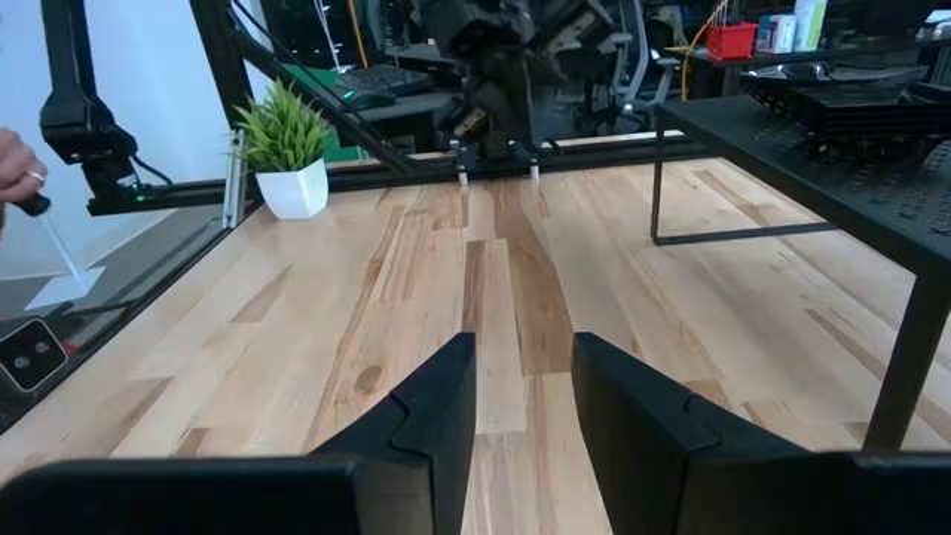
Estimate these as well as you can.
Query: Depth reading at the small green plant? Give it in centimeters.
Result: roughly 58.1 cm
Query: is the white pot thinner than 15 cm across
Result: yes
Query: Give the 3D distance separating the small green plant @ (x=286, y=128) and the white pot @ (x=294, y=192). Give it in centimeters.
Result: roughly 8.0 cm
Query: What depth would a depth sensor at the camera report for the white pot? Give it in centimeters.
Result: roughly 62.0 cm
